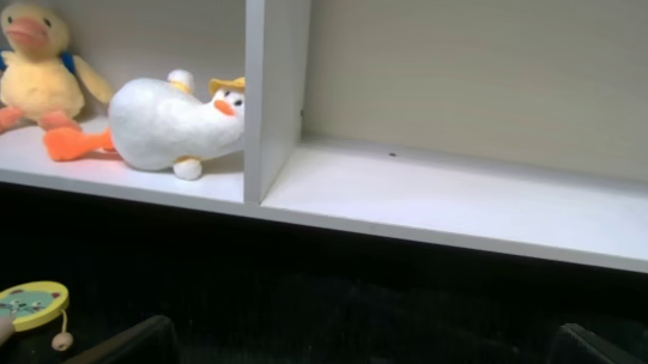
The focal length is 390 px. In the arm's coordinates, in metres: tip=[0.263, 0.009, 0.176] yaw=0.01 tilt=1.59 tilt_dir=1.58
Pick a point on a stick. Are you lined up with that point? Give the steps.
Stick: pixel (22, 310)
Spot straight below the gripper: below the image
Gap right in the image: about -0.238 m
Gap up in the image: about 0.138 m
Image right, in the arm's axes = (cos(yaw), sin(yaw)) = (cos(0.01), sin(0.01)) = (1.000, 0.010)
Image up, in the arm's axes = (-sin(yaw), cos(yaw)) = (-0.010, 1.000)
Move = gap right * image right + gap up * image up = -0.238 * (1.000, 0.010) + 0.138 * (-0.010, 1.000) = (-0.239, 0.136) m
Target = tip + move = (0.263, 0.009) + (-0.239, 0.136) = (0.024, 0.145) m
Distance to move = sqrt((-0.239)^2 + 0.136^2) = 0.275 m
Lined up (within 0.02 m)? 0.275 >= 0.02, so no
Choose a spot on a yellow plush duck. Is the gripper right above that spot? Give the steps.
Yellow plush duck: pixel (31, 64)
Spot straight below the gripper: below the image
Gap right in the image: about -0.319 m
Gap up in the image: about 0.304 m
Image right, in the arm's axes = (cos(yaw), sin(yaw)) = (cos(0.01), sin(0.01)) = (1.000, 0.010)
Image up, in the arm's axes = (-sin(yaw), cos(yaw)) = (-0.010, 1.000)
Move = gap right * image right + gap up * image up = -0.319 * (1.000, 0.010) + 0.304 * (-0.010, 1.000) = (-0.322, 0.301) m
Target = tip + move = (0.263, 0.009) + (-0.322, 0.301) = (-0.059, 0.310) m
Distance to move = sqrt((-0.322)^2 + 0.301^2) = 0.441 m
Lined up (within 0.02 m)? 0.441 >= 0.02, so no
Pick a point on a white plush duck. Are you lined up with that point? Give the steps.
White plush duck: pixel (176, 125)
Spot straight below the gripper: below the image
Gap right in the image: about -0.153 m
Gap up in the image: about 0.229 m
Image right, in the arm's axes = (cos(yaw), sin(yaw)) = (cos(0.01), sin(0.01)) = (1.000, 0.010)
Image up, in the arm's axes = (-sin(yaw), cos(yaw)) = (-0.010, 1.000)
Move = gap right * image right + gap up * image up = -0.153 * (1.000, 0.010) + 0.229 * (-0.010, 1.000) = (-0.155, 0.227) m
Target = tip + move = (0.263, 0.009) + (-0.155, 0.227) = (0.108, 0.236) m
Distance to move = sqrt((-0.155)^2 + 0.227^2) = 0.275 m
Lined up (within 0.02 m)? 0.275 >= 0.02, so no
